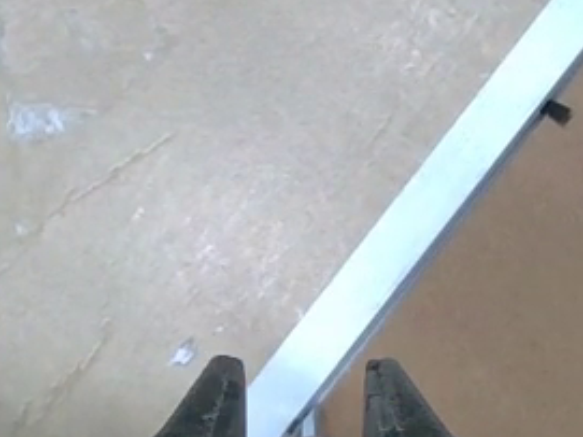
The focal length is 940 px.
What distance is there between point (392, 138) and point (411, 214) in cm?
2.4

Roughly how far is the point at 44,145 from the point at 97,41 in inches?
1.40

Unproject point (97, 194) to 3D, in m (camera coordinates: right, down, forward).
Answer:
(-0.057, -0.007, 0.278)

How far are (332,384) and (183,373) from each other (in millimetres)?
46

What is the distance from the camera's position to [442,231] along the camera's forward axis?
24.5cm

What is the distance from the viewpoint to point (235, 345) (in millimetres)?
257

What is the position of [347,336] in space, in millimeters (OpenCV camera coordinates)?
(15, 31, 243)

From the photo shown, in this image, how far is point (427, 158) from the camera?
0.845 ft

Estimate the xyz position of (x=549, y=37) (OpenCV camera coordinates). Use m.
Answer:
(0.069, -0.048, 0.253)

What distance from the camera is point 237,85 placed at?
27.7 cm

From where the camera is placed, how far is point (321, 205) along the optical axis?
261 millimetres

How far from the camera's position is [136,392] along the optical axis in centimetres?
26.0

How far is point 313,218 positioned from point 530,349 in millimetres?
70

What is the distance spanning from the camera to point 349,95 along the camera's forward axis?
0.268 meters

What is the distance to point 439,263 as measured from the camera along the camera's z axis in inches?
9.55

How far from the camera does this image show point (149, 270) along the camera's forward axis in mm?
268
